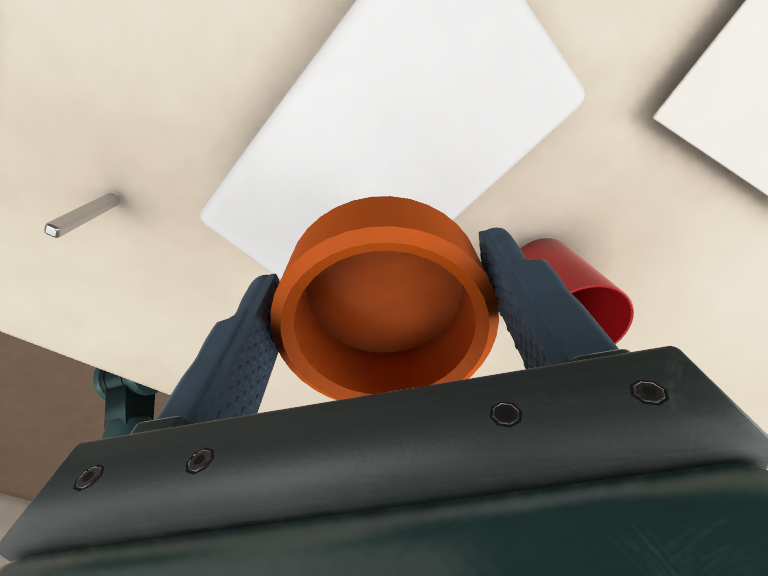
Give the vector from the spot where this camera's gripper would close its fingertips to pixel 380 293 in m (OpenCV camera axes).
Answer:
(0.000, 0.008, 0.002)

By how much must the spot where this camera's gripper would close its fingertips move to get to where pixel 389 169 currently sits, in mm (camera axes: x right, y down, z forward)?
(5, -63, 65)

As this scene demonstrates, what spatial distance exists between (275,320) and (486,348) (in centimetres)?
7.5

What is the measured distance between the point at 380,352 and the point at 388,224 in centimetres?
7.6

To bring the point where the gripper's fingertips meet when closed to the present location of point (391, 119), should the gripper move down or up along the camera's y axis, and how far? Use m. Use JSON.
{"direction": "up", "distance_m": 0.086}

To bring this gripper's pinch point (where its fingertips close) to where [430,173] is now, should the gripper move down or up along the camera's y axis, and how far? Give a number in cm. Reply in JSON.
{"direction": "up", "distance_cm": 6.1}

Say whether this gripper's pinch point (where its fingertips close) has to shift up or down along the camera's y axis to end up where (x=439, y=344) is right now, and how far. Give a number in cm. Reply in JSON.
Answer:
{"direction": "down", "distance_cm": 3.0}

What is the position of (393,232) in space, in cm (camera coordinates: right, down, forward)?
(0.3, -1.7, 11.2)

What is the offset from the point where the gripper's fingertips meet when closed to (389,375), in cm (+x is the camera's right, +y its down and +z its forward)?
(0.4, 4.3, 0.7)

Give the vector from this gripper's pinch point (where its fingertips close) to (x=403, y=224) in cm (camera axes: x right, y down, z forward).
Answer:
(0.8, -1.4, -3.8)

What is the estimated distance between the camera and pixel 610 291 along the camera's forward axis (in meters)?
0.299

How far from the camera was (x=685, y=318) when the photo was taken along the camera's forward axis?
0.399 meters

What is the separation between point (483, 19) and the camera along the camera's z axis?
0.596 feet

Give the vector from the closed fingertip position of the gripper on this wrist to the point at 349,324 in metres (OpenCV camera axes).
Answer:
(-0.013, 0.022, 0.010)

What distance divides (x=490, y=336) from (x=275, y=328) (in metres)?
0.075

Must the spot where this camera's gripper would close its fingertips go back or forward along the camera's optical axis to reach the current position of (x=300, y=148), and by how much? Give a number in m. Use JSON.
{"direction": "forward", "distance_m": 0.059}

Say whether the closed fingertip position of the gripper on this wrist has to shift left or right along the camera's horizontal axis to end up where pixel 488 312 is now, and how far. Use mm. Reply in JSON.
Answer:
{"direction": "right", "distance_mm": 37}

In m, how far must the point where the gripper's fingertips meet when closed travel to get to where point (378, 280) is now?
0.003

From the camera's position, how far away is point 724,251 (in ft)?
1.176

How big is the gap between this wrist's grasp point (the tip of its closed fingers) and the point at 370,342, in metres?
0.034
